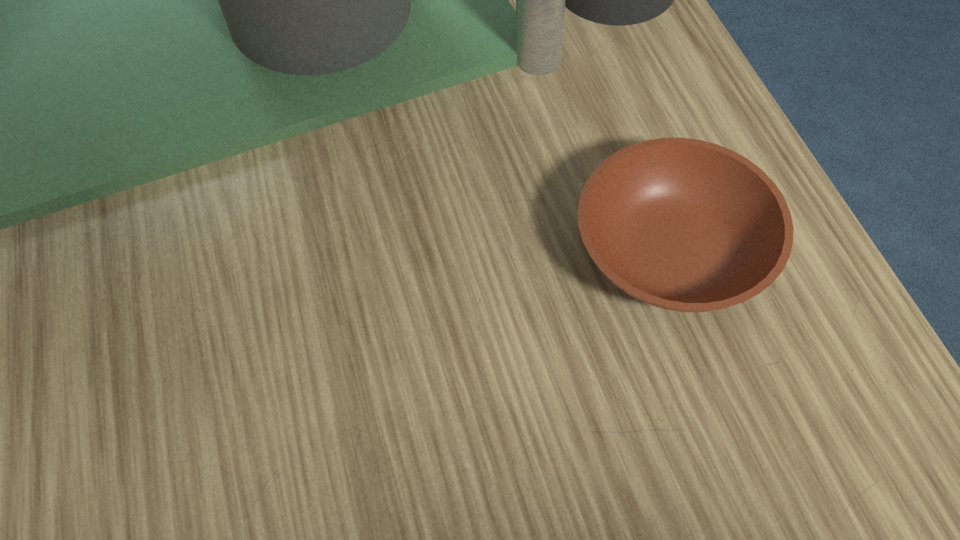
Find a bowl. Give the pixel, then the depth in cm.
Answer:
(685, 224), 32.6 cm

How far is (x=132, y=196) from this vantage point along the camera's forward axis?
1.138ft

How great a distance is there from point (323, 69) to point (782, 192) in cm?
20.2

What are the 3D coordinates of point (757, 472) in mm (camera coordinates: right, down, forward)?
(92, 67, 277)

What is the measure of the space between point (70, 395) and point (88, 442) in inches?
0.82

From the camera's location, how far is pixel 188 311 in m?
0.316

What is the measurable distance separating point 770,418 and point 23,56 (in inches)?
14.03

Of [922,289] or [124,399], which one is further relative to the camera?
[922,289]

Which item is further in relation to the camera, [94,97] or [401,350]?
[94,97]

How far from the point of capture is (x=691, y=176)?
0.329m

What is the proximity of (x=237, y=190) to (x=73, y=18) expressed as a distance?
13.5cm

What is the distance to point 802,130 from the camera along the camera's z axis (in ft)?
5.020

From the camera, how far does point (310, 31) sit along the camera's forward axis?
35.0cm

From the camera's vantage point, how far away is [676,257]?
31.8 centimetres

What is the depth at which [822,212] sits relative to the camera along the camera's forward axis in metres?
0.332

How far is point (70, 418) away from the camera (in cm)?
29.4

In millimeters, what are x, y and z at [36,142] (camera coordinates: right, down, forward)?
(-189, -54, 355)

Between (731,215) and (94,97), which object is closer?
(731,215)
